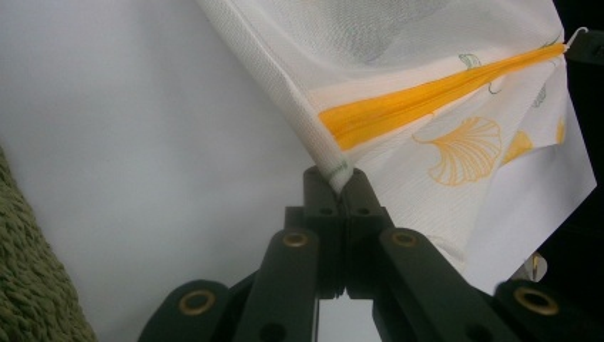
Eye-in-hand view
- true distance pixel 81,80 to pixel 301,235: 0.130 metres
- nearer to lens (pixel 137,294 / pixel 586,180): pixel 137,294
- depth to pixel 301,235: 0.074 metres
